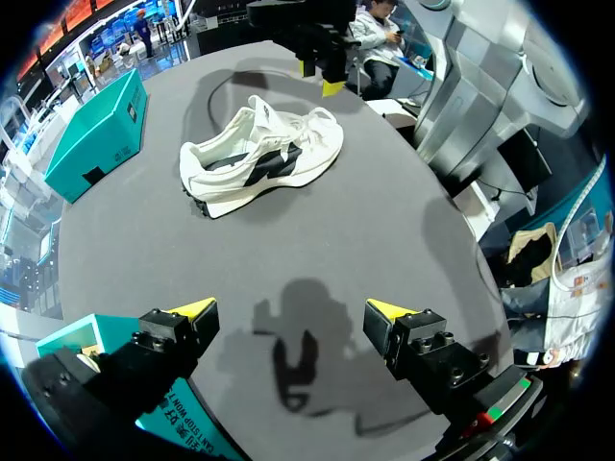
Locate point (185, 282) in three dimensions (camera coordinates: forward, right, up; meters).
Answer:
(0.270, -0.175, -0.083)

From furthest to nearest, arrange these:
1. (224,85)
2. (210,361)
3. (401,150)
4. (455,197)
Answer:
(455,197)
(224,85)
(401,150)
(210,361)

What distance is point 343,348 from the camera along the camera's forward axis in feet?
0.82

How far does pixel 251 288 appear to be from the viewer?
0.28m

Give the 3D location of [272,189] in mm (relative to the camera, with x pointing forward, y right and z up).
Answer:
(341, -47, 67)

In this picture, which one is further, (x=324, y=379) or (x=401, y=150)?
(x=401, y=150)

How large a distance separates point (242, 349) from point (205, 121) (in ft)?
1.58

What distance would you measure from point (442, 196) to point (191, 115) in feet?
2.10

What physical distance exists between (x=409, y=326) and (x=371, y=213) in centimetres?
28.6

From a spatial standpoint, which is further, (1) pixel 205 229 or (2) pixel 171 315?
(1) pixel 205 229

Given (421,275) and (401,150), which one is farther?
(401,150)

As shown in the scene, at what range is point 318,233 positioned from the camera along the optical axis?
1.036 ft

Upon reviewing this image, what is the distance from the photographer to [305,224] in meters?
0.32

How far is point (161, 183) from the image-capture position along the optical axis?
33.3 cm

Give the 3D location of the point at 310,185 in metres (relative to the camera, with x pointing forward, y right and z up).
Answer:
(0.348, 0.019, 0.075)

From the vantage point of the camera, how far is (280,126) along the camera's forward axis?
25.5 centimetres

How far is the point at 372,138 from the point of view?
41.1 centimetres

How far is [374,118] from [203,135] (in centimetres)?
41.9

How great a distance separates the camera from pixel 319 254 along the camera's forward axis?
303 mm

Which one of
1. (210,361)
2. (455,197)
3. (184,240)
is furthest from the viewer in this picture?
(455,197)

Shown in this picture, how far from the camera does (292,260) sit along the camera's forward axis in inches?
11.68

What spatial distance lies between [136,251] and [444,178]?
1010 mm

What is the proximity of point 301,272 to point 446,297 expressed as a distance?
0.27 m
